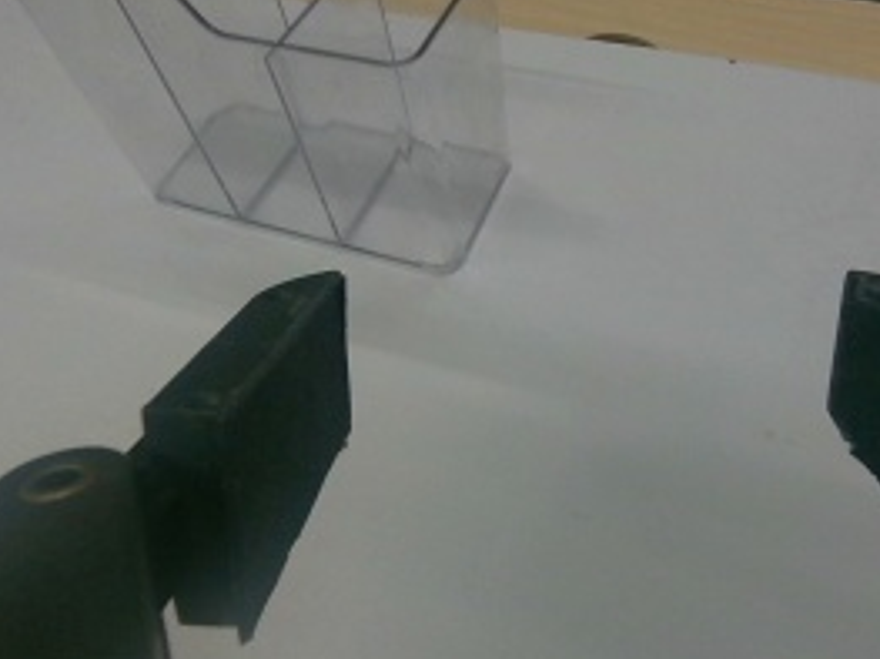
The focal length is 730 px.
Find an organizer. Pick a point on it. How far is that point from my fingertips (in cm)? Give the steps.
Where the fingertips would meet: at (581, 315), depth ~ 11.2 cm
Organizer: at (262, 8), depth ~ 24.6 cm
Ahead = object depth - fingertip depth = 24.6 - 11.2 = 13.4 cm
Right of the fingertips ~ -9.7 cm
Down from the fingertips ~ -9.6 cm
Total distance = sqrt(ahead**2 + right**2 + down**2) = sqrt(13.4**2 + (-9.7)**2 + (-9.6)**2) = 19.1 cm
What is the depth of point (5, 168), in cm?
28.9
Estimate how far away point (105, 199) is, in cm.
27.6
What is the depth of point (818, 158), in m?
0.269
